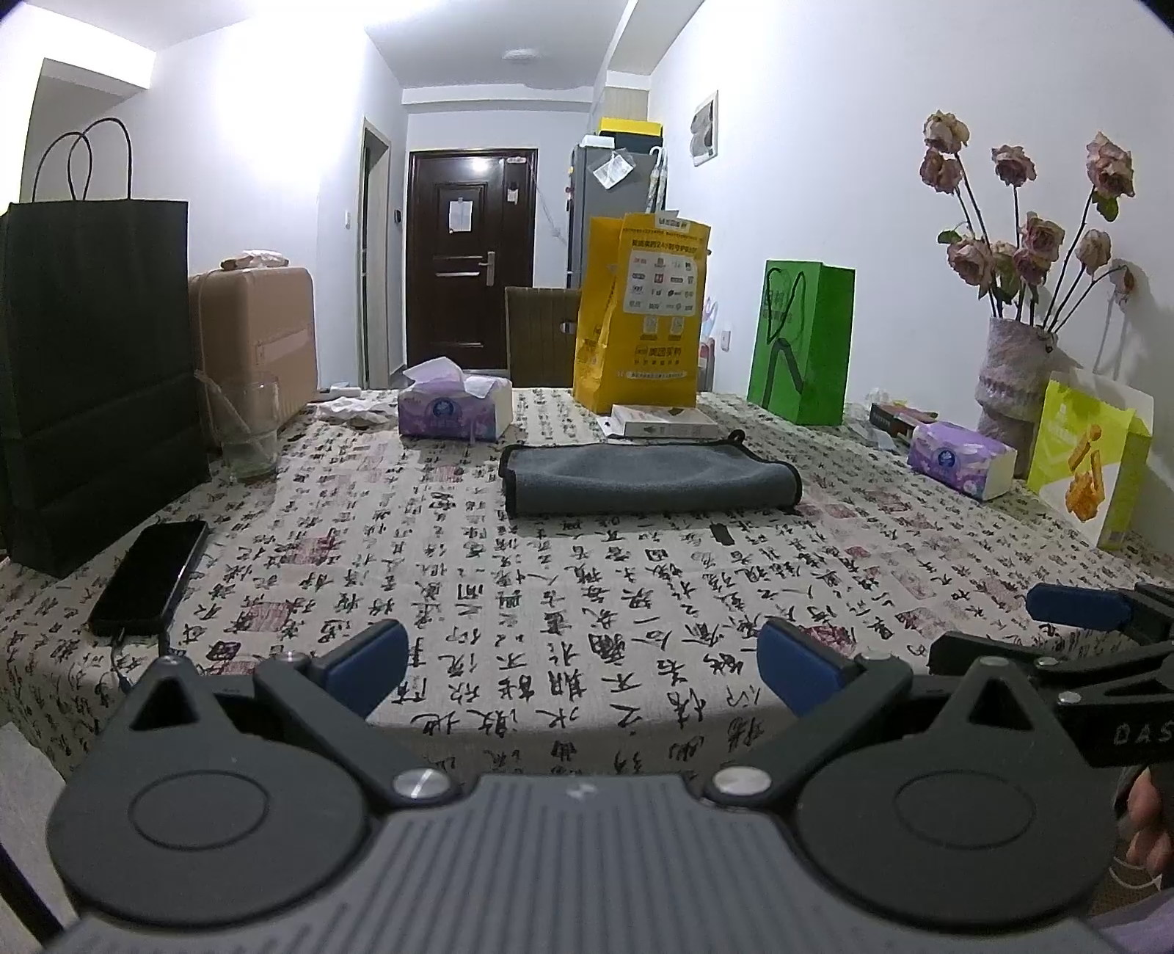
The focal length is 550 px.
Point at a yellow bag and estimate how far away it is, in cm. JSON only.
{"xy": [637, 339], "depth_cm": 78.4}
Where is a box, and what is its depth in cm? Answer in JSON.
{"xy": [968, 461], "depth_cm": 57.6}
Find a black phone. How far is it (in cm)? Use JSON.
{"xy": [140, 597], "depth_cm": 29.9}
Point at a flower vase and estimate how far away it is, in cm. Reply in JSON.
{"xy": [1012, 379], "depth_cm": 62.6}
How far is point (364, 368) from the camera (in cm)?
381.7
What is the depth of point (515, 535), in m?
0.457
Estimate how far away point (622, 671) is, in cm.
30.5
